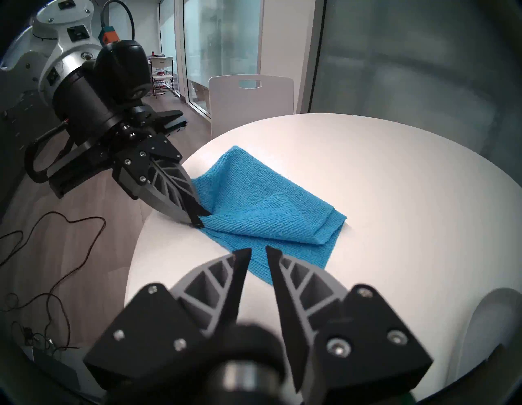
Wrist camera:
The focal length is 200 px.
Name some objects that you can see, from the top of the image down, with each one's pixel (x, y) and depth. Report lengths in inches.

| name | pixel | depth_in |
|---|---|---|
| white chair | [156, 63] | 146.5 |
| white chair | [232, 106] | 35.5 |

